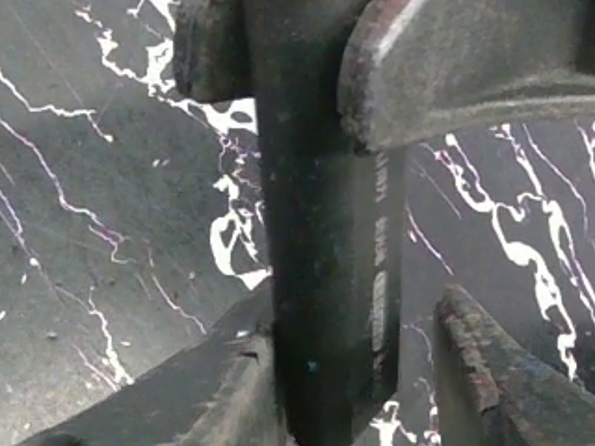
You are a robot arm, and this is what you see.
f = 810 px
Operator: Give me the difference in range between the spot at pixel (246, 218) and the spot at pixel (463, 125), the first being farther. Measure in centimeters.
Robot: 18
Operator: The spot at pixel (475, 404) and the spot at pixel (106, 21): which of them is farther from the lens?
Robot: spot at pixel (106, 21)
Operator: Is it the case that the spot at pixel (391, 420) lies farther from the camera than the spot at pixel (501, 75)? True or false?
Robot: true
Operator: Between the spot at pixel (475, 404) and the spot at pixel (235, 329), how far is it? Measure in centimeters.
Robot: 4
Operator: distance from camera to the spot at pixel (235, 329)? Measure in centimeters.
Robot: 12
